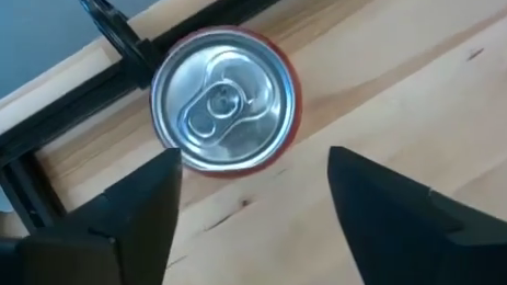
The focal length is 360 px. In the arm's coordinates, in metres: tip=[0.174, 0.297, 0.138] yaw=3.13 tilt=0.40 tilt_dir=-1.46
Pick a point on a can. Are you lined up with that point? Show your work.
Can: at (225, 98)
Going straight down, the gripper lands at: (256, 157)
Error right in the picture ≈ -0.011 m
Error up in the picture ≈ 0.022 m
Picture right, in the arm's axes = (cos(yaw), sin(yaw)) = (cos(3.13), sin(3.13)) = (-1.000, 0.012)
Picture up, in the arm's axes = (-sin(yaw), cos(yaw)) = (-0.012, -1.000)
Move = error right × picture right + error up × picture up = -0.011 × (-1.000, 0.012) + 0.022 × (-0.012, -1.000) = (0.011, -0.022) m
Target = tip + move = (0.174, 0.297) + (0.011, -0.022) = (0.185, 0.275) m
Distance to move = √(0.011² + (-0.022)²) = 0.025 m
Lined up (within 0.02 m)? 0.025 ≥ 0.02, so no
